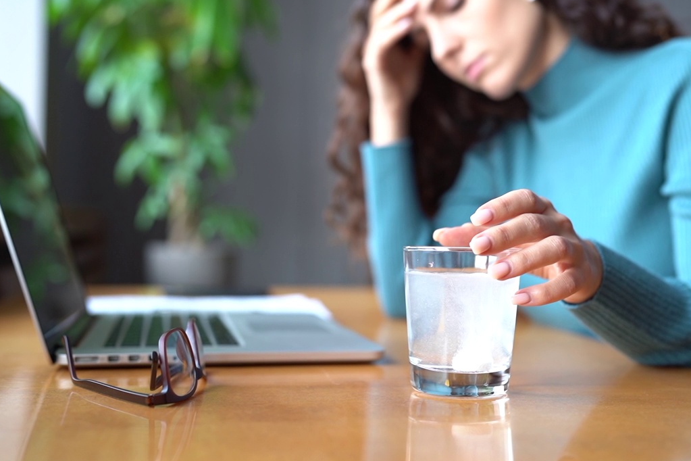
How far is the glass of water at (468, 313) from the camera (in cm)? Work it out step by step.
Edges: (461, 247), (461, 397)
Physical span ≈ 10.1 cm
Apparent span = 397 − 247 = 150 px
Focal length ≈ 780 px
Distance from the camera = focal length × physical span ÷ apparent span = 780 × 10.1 ÷ 150 = 52.5 cm
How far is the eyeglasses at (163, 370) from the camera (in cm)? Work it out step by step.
Edges: (70, 375), (203, 359)
Physical span ≈ 9.5 cm
Apparent span = √((203 − 70)² + (375 − 359)²) = 134 px
Distance from the camera = focal length × physical span ÷ apparent span = 780 × 9.5 ÷ 134 = 55.3 cm
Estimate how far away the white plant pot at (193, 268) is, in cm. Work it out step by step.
Edges: (144, 261), (232, 267)
Physical span ≈ 35.1 cm
Apparent span = √((232 − 144)² + (267 − 261)²) = 88 px
Distance from the camera = focal length × physical span ÷ apparent span = 780 × 35.1 ÷ 88 = 311.1 cm
